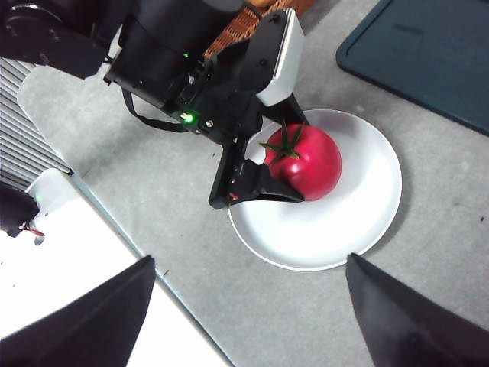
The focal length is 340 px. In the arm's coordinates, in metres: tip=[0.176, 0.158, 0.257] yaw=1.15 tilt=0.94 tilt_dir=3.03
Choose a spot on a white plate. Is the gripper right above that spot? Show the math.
White plate: pixel (304, 236)
Going straight down, the gripper lands at: (347, 333)
Error right in the picture: about -0.030 m
Error up in the picture: about 0.092 m
Picture right, in the arm's axes = (cos(yaw), sin(yaw)) = (cos(1.15), sin(1.15)) = (0.408, 0.913)
Picture up, in the arm's axes = (-sin(yaw), cos(yaw)) = (-0.913, 0.408)
Move = error right * picture right + error up * picture up = -0.030 * (0.408, 0.913) + 0.092 * (-0.913, 0.408) = (-0.096, 0.010) m
Goal = tip + move = (0.176, 0.158) + (-0.096, 0.010) = (0.080, 0.168) m
Length of the move = sqrt((-0.096)^2 + 0.010^2) = 0.097 m
Lined up (within 0.02 m)? 0.097 >= 0.02, so no
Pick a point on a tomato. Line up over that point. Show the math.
Tomato: pixel (302, 158)
Going straight down, the gripper lands at: (347, 333)
Error right in the picture: about -0.009 m
Error up in the picture: about 0.136 m
Picture right, in the arm's axes = (cos(yaw), sin(yaw)) = (cos(1.15), sin(1.15)) = (0.408, 0.913)
Picture up, in the arm's axes = (-sin(yaw), cos(yaw)) = (-0.913, 0.408)
Move = error right * picture right + error up * picture up = -0.009 * (0.408, 0.913) + 0.136 * (-0.913, 0.408) = (-0.128, 0.047) m
Goal = tip + move = (0.176, 0.158) + (-0.128, 0.047) = (0.048, 0.205) m
Length of the move = sqrt((-0.128)^2 + 0.047^2) = 0.136 m
Already lined up (within 0.02 m)? 0.136 >= 0.02, so no
